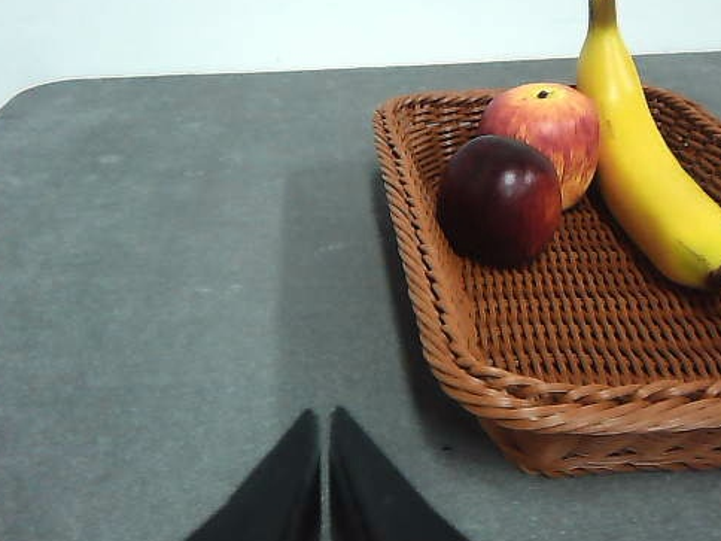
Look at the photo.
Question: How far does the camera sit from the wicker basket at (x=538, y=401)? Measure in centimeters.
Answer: 21.2

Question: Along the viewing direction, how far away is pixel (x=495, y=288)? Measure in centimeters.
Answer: 34.8

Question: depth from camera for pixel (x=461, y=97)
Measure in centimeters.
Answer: 44.5

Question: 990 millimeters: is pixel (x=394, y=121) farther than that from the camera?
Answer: No

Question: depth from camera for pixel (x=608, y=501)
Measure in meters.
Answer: 0.252

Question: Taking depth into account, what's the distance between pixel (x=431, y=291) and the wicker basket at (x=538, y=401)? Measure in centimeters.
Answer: 6.4

